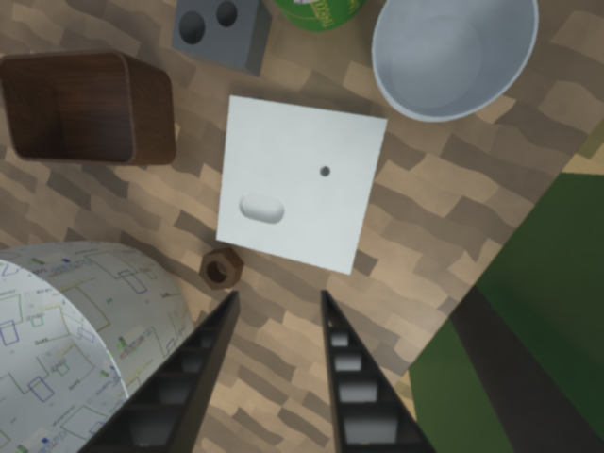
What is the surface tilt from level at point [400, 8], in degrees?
76 deg.
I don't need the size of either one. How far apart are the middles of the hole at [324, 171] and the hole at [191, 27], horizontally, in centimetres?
15.9 cm.
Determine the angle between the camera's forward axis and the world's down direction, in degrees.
19 deg.
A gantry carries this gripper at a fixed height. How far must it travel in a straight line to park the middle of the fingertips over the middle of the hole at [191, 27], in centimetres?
19.9 cm.
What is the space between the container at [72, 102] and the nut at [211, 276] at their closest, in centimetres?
10.1 cm.
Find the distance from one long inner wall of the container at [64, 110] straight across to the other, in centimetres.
8.7 cm.
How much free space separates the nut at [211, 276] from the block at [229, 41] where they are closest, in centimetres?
16.8 cm.
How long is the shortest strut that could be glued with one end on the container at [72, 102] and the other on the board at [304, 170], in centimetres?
6.4 cm.
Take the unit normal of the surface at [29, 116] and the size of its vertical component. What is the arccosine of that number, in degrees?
90 deg.
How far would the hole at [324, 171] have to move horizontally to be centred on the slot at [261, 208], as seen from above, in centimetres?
6.9 cm.
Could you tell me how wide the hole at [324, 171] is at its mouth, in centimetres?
0.9 cm.
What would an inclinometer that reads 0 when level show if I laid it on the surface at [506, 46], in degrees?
71 deg.
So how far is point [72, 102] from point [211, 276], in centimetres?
24.4 cm.
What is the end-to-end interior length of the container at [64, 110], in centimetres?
14.1 cm.
